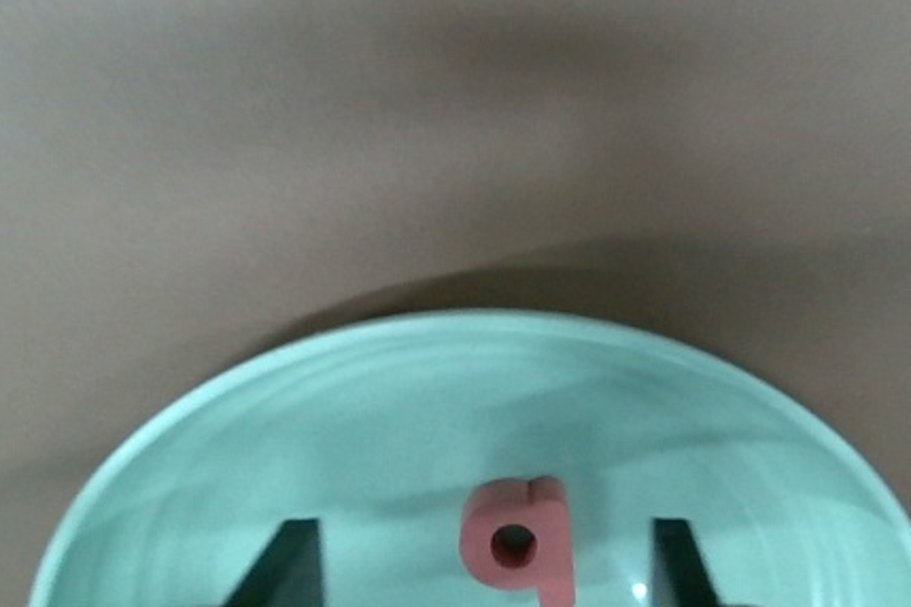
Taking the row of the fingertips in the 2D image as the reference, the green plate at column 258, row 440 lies above it.
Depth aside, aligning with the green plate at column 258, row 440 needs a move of 5 cm left and 2 cm up.
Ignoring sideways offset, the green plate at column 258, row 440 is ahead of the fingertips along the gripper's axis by 1 cm.
